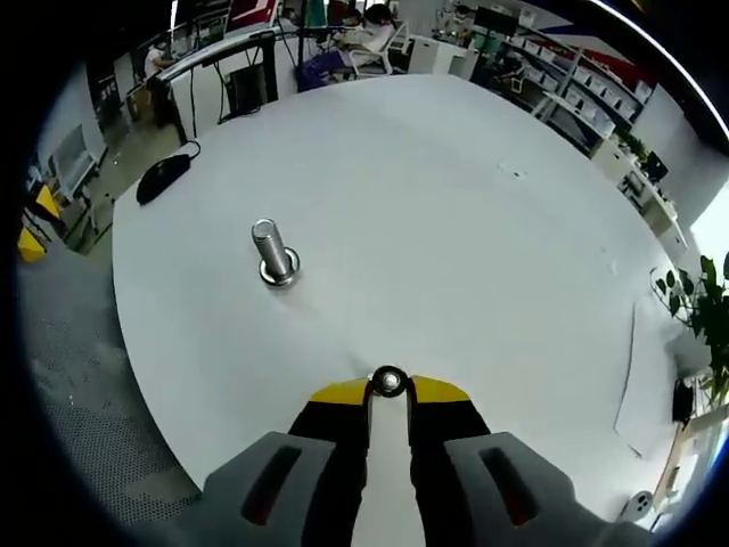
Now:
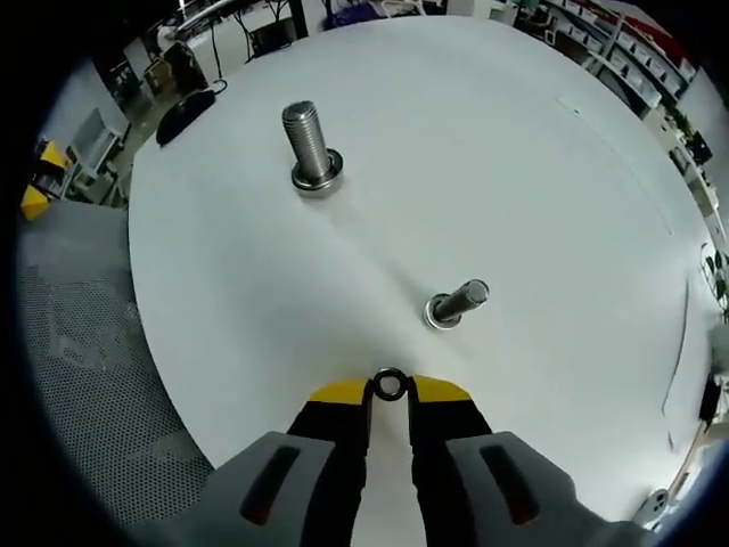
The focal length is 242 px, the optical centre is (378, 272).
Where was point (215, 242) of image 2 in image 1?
[198, 319]
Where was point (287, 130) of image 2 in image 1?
[255, 242]
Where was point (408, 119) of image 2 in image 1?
[357, 209]
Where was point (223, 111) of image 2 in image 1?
[197, 179]
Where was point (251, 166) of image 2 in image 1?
[224, 251]
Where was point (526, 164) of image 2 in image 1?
[460, 246]
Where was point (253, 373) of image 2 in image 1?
[238, 427]
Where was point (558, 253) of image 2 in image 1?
[483, 325]
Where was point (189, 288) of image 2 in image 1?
[178, 356]
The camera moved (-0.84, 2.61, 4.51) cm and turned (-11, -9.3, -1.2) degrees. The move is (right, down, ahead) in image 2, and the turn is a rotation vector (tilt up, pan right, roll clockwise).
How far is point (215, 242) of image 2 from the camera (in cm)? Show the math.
Match in image 1: (198, 319)
Lens distortion: too large to triangulate
Estimated depth ≈ 15.0 cm
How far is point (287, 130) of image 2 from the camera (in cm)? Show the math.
Match in image 1: (255, 242)
Lens distortion: too large to triangulate
Estimated depth ≈ 10.6 cm
